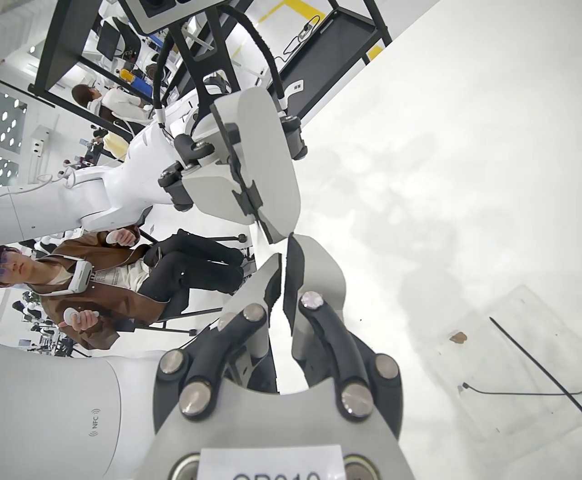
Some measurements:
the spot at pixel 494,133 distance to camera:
220 mm
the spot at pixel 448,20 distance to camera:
285 mm
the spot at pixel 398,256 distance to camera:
257 mm
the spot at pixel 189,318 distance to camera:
1373 mm
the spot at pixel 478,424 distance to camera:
172 mm
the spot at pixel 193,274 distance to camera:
929 mm
